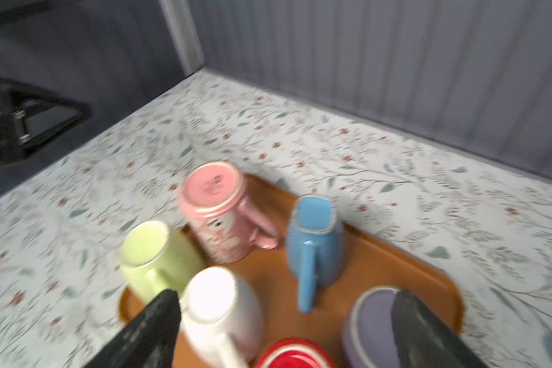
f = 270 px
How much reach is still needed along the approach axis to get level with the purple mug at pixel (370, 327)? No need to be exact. approximately 0.09 m
